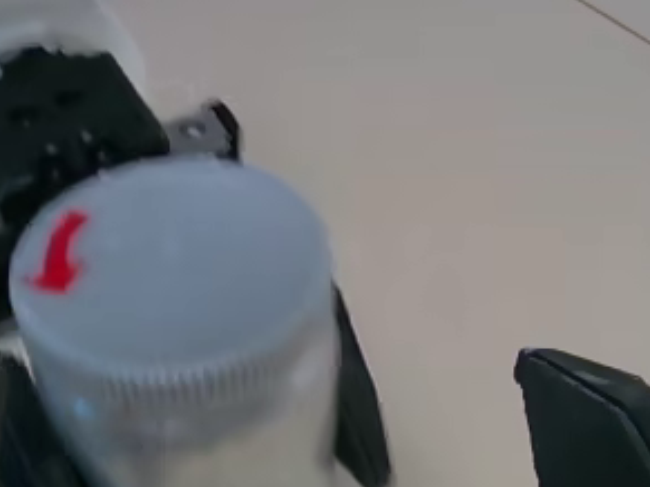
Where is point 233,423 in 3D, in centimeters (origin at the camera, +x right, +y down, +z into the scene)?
(-1.4, 2.7, 13.2)

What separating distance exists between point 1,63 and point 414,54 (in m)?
0.499

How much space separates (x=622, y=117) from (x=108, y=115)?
0.471 meters

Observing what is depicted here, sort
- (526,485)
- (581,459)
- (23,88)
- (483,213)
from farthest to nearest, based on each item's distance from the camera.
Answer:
(483,213) → (526,485) → (23,88) → (581,459)

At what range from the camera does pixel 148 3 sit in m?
0.741

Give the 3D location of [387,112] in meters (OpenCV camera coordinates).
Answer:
(0.038, -0.083, 0.592)

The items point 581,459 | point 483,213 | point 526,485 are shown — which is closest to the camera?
point 581,459

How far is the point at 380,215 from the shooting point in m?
0.497

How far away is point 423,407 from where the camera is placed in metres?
0.383

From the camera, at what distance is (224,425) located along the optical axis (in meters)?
0.132

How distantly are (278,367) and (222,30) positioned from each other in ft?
1.971

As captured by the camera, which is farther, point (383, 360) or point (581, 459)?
point (383, 360)

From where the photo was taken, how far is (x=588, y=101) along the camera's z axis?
61.2 cm

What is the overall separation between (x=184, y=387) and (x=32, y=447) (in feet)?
0.166

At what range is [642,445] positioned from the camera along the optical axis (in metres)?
0.095

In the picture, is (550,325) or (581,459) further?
(550,325)

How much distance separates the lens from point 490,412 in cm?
38.4

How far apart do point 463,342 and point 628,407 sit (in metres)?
0.320

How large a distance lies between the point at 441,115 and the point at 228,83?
0.146 meters

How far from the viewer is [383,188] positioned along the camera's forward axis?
51.9 cm

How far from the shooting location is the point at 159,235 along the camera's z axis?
0.140m

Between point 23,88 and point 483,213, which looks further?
point 483,213

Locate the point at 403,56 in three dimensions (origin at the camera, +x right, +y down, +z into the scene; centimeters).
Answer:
(5.3, -13.2, 66.2)
